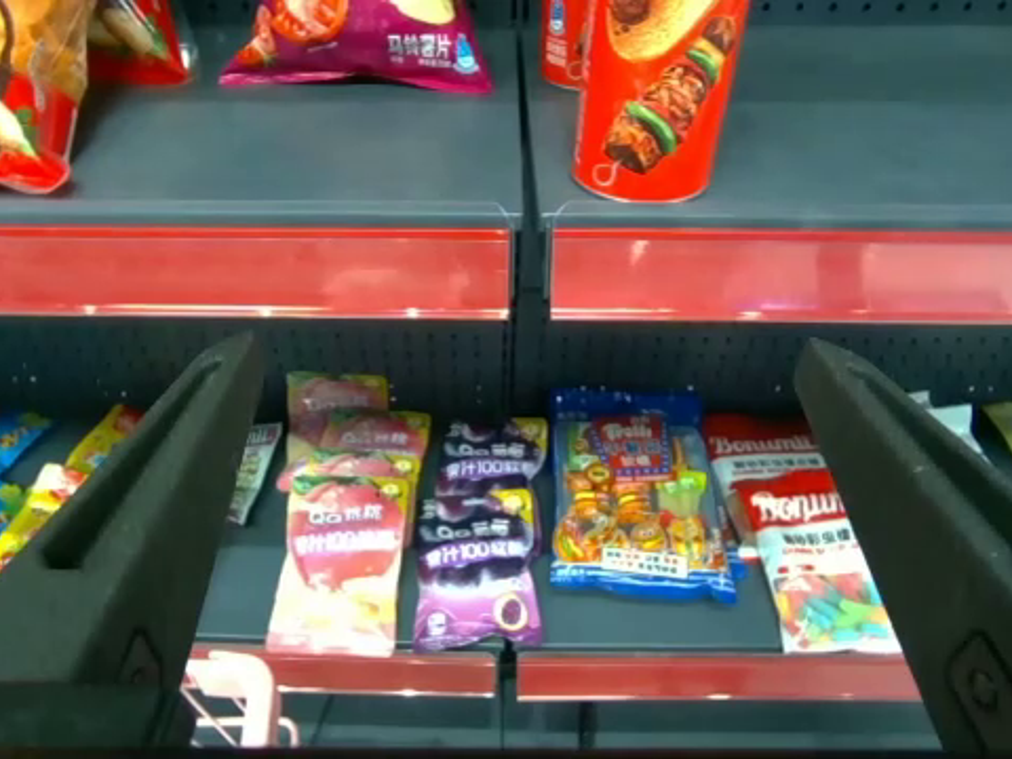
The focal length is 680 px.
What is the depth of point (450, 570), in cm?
61.6
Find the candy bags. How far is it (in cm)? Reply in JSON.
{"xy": [483, 559], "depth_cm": 62.4}
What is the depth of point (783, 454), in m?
0.704
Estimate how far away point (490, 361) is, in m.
0.741
